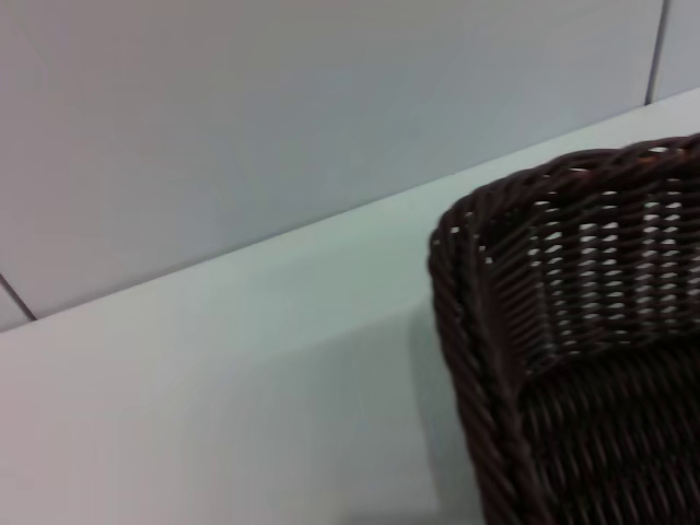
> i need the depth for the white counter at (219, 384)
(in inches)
Looks like 17.1 in.
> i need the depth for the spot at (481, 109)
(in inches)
Looks like 19.4 in.
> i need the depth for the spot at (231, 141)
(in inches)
Looks like 17.5 in.
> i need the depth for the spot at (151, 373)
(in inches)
Looks like 17.8 in.
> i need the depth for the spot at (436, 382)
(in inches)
Looks like 16.1 in.
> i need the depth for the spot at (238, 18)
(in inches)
Looks like 15.2 in.
